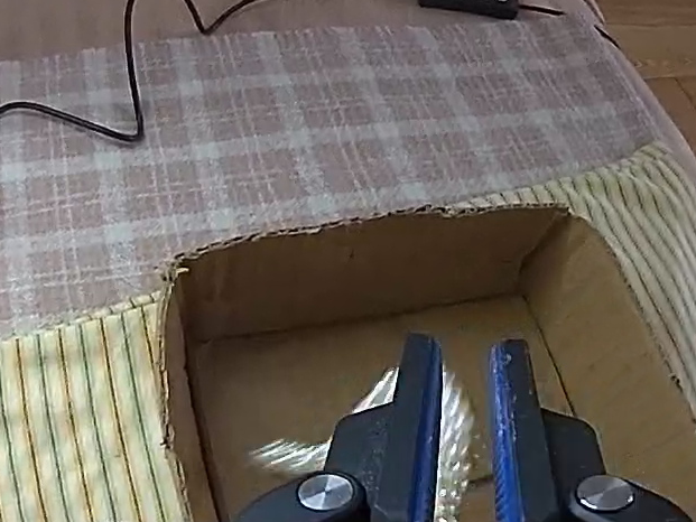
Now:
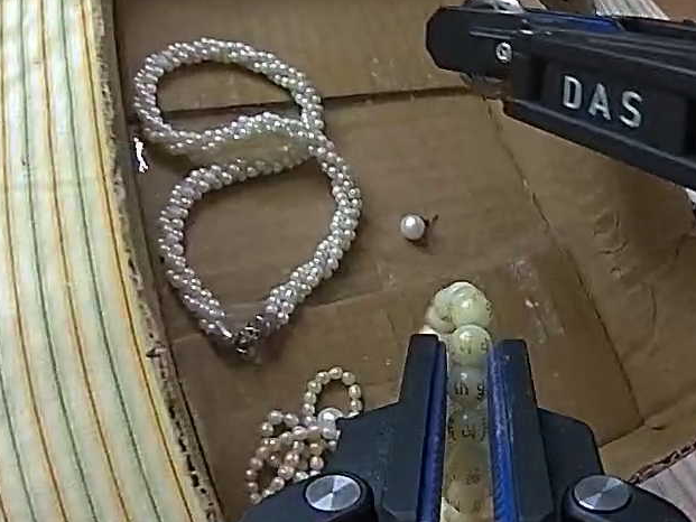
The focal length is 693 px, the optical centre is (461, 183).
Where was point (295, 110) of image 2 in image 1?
hidden
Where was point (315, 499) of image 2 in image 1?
on the gripper
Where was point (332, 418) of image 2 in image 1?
out of view
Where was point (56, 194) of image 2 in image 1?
out of view
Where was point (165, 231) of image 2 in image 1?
out of view
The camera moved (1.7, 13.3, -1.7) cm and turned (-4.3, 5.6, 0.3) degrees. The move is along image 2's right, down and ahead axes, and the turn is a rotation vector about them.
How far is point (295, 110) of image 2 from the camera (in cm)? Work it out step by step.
Match in image 1: hidden, so can't triangulate
Depth by eye ≈ 26.3 cm
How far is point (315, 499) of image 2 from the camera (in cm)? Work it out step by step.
Match in image 1: it moves with the camera, so can't triangulate
Depth by eye ≈ 7.6 cm
